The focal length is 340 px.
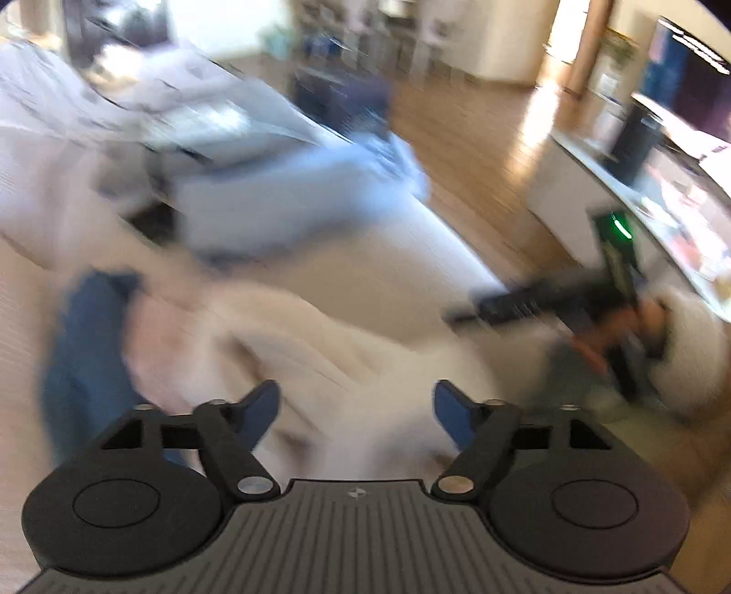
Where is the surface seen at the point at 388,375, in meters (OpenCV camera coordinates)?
(0.032, 0.069, 0.330)

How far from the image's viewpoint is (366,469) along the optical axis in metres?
0.29

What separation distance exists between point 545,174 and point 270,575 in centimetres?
106.1

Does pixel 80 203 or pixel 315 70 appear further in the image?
pixel 315 70

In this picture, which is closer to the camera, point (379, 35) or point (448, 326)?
point (448, 326)

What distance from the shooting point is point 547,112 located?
2286mm

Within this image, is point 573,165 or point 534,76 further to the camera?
point 534,76

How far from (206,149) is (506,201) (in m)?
1.17

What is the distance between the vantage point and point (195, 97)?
0.60 meters

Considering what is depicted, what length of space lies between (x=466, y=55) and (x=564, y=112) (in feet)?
3.61

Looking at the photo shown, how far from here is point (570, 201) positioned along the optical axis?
78.7cm

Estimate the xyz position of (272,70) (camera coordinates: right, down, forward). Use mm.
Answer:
(-672, -1897, 2228)

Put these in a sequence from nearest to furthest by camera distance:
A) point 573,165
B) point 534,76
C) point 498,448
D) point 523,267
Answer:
point 498,448, point 573,165, point 523,267, point 534,76

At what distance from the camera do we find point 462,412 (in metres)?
0.11

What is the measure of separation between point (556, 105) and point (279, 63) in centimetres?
268.2

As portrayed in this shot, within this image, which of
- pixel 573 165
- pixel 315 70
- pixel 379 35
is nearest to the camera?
pixel 573 165

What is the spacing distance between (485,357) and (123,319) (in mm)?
405

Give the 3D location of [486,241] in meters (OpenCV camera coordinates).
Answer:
(0.441, -0.215, 1.081)

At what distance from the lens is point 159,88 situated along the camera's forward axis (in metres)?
0.78

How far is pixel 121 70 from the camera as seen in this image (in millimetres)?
893

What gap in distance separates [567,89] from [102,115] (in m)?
4.48

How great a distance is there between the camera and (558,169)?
30.74 inches

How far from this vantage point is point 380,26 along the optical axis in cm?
191.4
